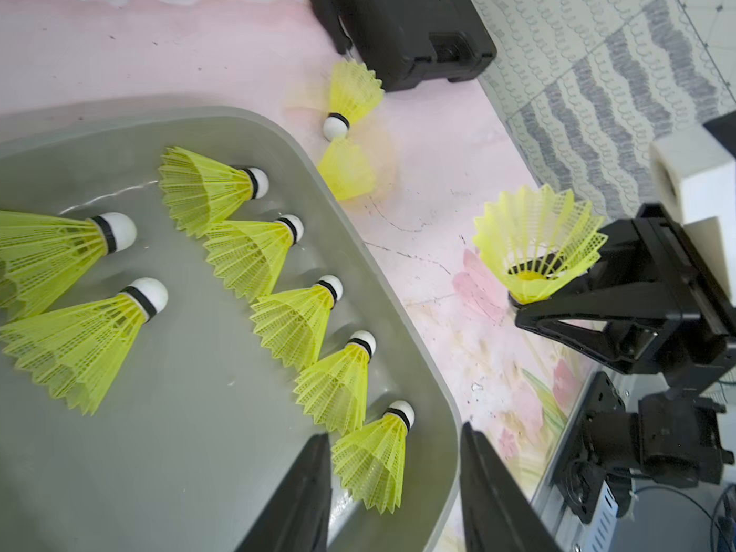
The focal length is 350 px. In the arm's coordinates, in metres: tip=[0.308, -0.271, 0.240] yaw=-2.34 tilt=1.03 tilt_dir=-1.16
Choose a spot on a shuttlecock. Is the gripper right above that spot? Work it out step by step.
Shuttlecock: pixel (31, 254)
Spot straight below the gripper: (238, 442)
Offset right in the picture: about -0.134 m
Offset up in the picture: about 0.089 m
Picture right, in the arm's axes = (cos(yaw), sin(yaw)) = (cos(-2.34), sin(-2.34)) = (-0.696, -0.718)
Picture up, in the arm's axes = (-sin(yaw), cos(yaw)) = (0.718, -0.696)
Move = offset right * picture right + offset up * picture up = -0.134 * (-0.696, -0.718) + 0.089 * (0.718, -0.696) = (0.157, 0.034) m
Target = tip + move = (0.308, -0.271) + (0.157, 0.034) = (0.465, -0.237) m
Distance to move = sqrt(0.157^2 + 0.034^2) = 0.161 m
Lined up (within 0.02 m)? 0.161 >= 0.02, so no
